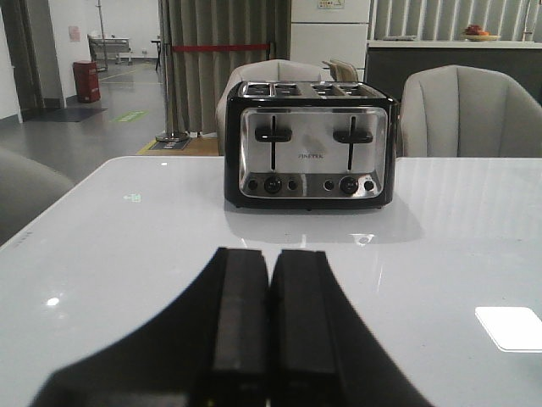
**Question:** i need the depth for the surface at (103,294)
Tell me briefly.
**Answer:** I'd estimate 0.446 m.

**Question:** i need the depth for the surface at (479,317)
Tell me briefly.
**Answer:** I'd estimate 0.411 m.

**Question:** i need the depth for the surface at (269,364)
Tell me briefly.
**Answer:** I'd estimate 0.072 m.

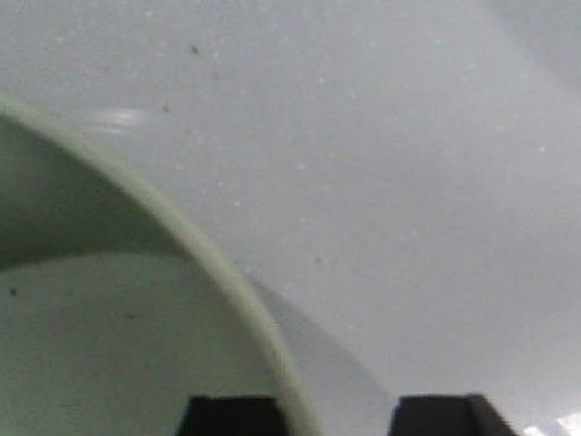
**Question:** i need the depth for the surface at (205,296)
Tell me briefly.
**Answer:** I'd estimate 0.158 m.

**Question:** i need the depth for the surface at (5,5)
Tell me briefly.
**Answer:** I'd estimate 0.162 m.

**Question:** i need the depth for the surface at (256,126)
Tell me briefly.
**Answer:** I'd estimate 0.158 m.

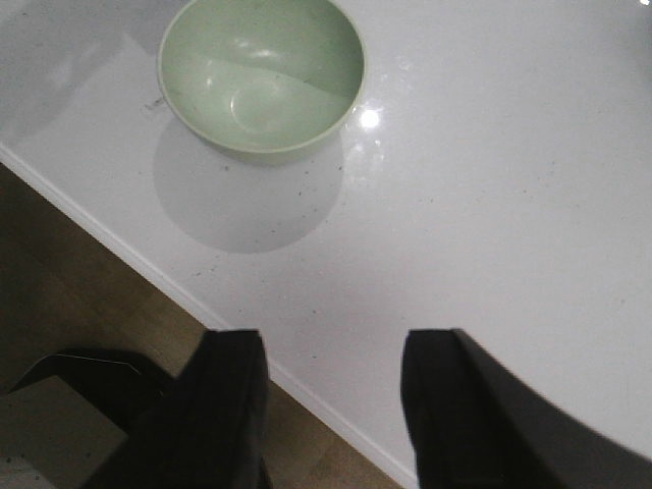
**Question:** i need the depth for the surface at (453,439)
Tell me briefly.
**Answer:** I'd estimate 0.080 m.

**Question:** i need the depth for the surface at (188,194)
Tell me briefly.
**Answer:** I'd estimate 0.353 m.

**Question:** i need the depth for the surface at (176,83)
Tell me briefly.
**Answer:** I'd estimate 0.333 m.

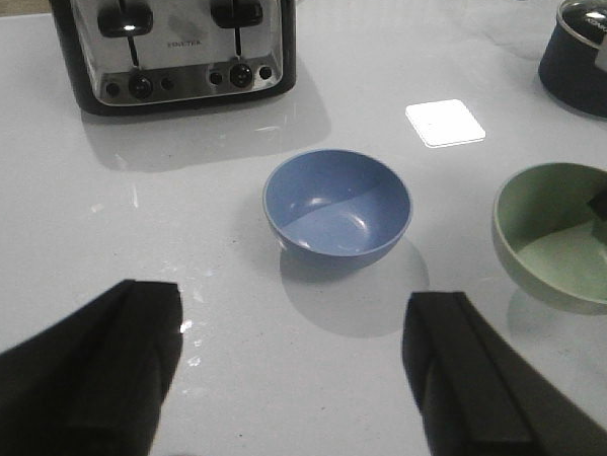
**Question:** i need the depth for the surface at (436,377)
Tell me briefly.
**Answer:** I'd estimate 0.091 m.

**Question:** i need the depth for the surface at (154,144)
Tell me briefly.
**Answer:** I'd estimate 0.572 m.

**Question:** i need the depth for the surface at (30,49)
Tell me briefly.
**Answer:** I'd estimate 0.697 m.

